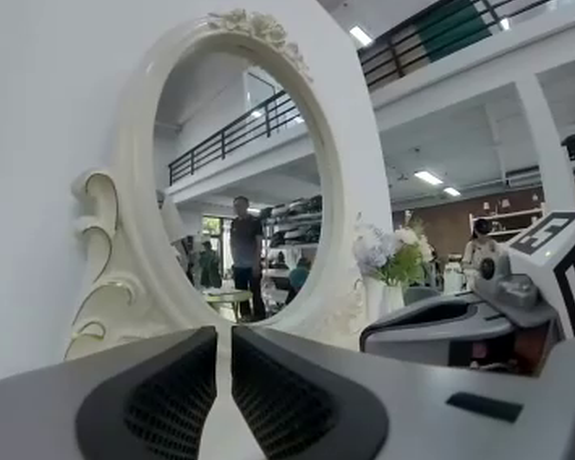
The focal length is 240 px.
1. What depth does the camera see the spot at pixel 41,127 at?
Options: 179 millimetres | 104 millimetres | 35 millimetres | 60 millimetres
179 millimetres
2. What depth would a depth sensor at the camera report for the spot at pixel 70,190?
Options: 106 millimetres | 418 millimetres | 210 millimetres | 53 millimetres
210 millimetres
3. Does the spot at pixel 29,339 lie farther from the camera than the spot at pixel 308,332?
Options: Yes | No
No
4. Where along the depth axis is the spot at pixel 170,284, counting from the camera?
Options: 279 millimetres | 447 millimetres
279 millimetres
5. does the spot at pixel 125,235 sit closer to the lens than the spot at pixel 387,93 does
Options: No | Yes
Yes
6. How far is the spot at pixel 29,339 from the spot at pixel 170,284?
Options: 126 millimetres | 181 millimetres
181 millimetres
